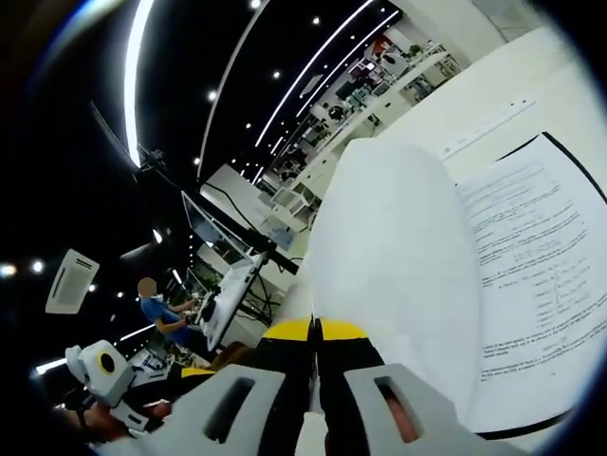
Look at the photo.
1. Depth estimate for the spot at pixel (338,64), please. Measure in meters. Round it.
Approx. 4.40 meters.
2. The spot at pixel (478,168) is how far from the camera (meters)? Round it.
Approx. 0.22 meters.
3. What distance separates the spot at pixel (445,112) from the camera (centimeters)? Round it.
Approx. 41 centimeters.
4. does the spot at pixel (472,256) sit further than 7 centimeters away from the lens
Yep.
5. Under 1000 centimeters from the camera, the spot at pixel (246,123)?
Yep.
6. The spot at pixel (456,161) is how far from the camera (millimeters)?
Approx. 274 millimeters.
